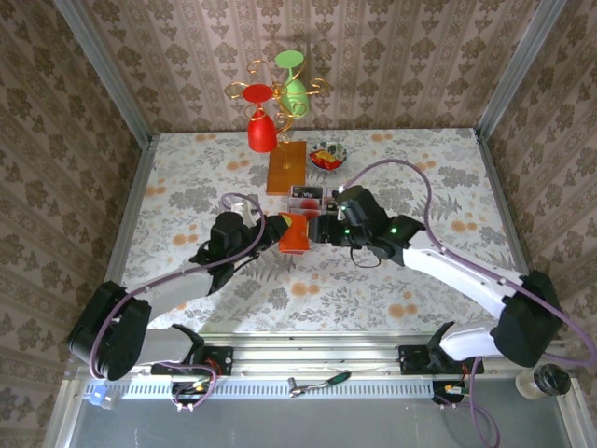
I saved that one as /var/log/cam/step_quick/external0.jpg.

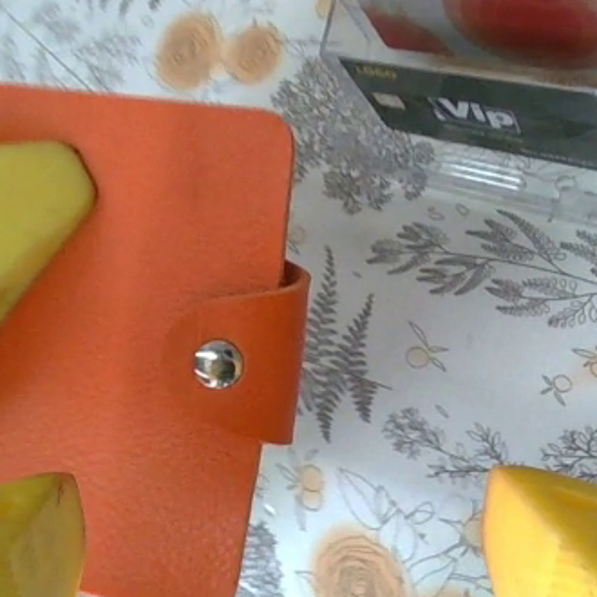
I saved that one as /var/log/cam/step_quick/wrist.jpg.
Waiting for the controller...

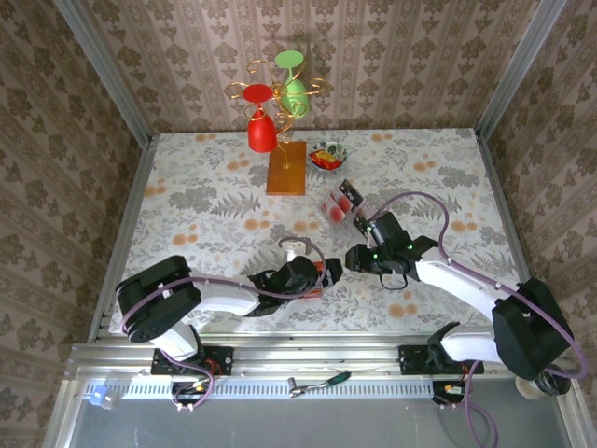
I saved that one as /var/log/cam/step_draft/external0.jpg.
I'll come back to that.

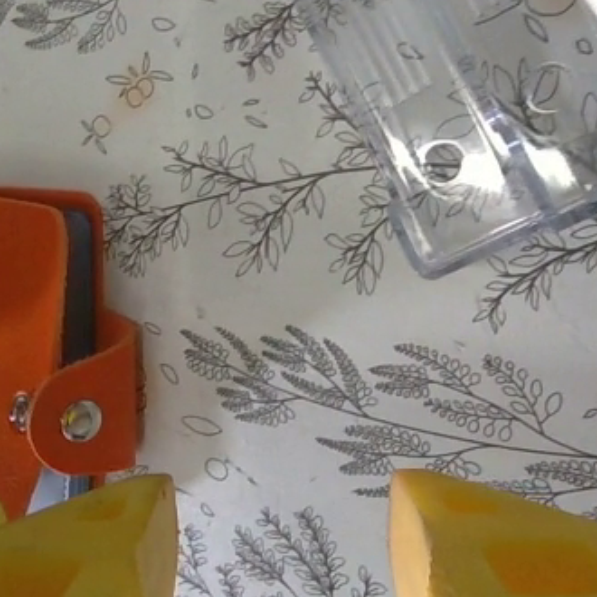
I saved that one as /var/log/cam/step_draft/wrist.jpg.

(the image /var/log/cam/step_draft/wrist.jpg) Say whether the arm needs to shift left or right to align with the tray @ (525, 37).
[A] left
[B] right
[B]
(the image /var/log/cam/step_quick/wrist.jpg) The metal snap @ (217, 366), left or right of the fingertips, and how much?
0.5 inches left
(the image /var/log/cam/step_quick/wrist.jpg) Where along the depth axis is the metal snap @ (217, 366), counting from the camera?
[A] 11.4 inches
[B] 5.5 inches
[B]
